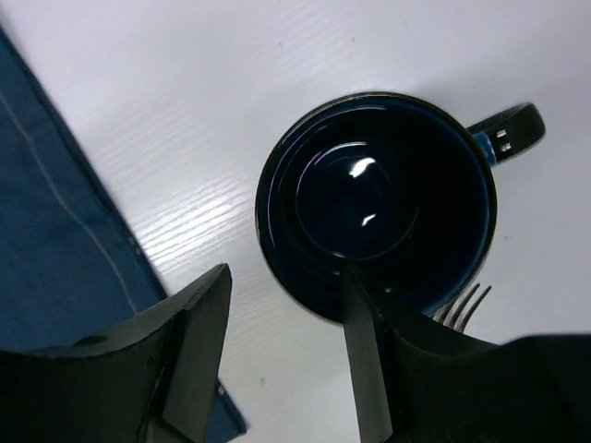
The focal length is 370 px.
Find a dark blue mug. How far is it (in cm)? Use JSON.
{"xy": [379, 184], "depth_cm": 20.0}
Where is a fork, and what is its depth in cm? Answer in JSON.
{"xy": [454, 316], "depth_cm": 23.0}
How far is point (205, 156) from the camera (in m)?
0.229
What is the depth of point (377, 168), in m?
0.199
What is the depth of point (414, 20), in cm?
21.2
